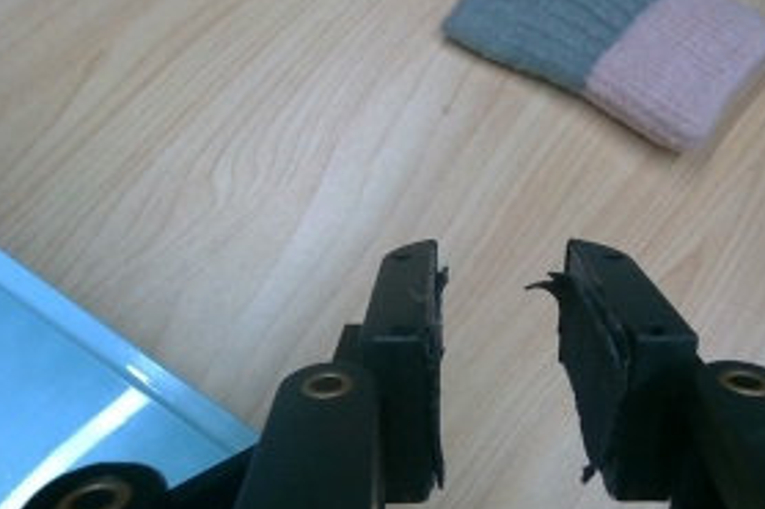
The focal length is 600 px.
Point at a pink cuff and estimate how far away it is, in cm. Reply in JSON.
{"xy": [700, 45], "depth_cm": 24.3}
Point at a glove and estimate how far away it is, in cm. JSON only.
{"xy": [639, 39], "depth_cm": 24.5}
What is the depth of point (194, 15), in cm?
24.4
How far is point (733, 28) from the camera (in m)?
0.246
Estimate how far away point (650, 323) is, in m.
0.083
